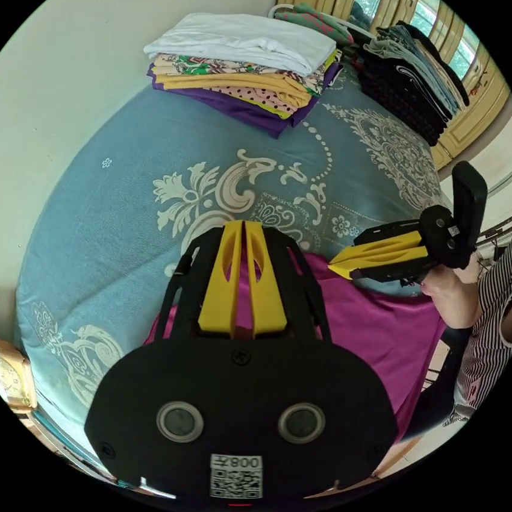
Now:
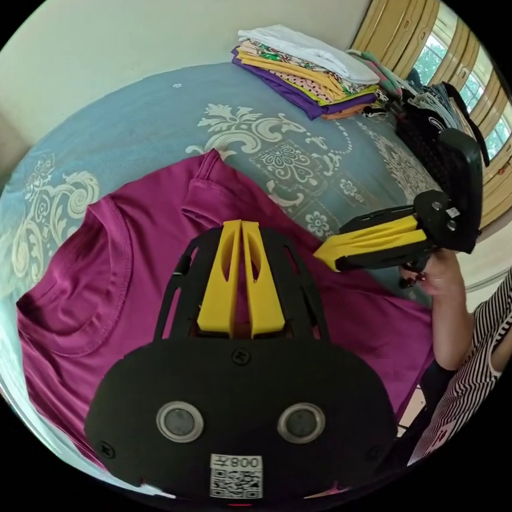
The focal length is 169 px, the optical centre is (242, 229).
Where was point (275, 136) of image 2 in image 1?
[247, 198]
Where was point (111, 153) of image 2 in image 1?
[98, 300]
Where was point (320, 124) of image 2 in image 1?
[288, 137]
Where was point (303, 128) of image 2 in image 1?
[272, 161]
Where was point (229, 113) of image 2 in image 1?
[182, 187]
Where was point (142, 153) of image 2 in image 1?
[127, 293]
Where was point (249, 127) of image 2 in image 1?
[213, 201]
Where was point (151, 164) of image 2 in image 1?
[143, 305]
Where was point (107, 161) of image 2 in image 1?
[101, 310]
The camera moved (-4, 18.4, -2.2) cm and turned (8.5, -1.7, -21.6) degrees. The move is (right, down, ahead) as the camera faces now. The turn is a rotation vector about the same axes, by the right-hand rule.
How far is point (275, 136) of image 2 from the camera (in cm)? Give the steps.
Same point in image 1: (247, 198)
Lens distortion: too large to triangulate
Estimated depth ≈ 30.6 cm
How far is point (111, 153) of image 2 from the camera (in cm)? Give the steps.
Same point in image 1: (98, 300)
Lens distortion: too large to triangulate
Estimated depth ≈ 22.4 cm
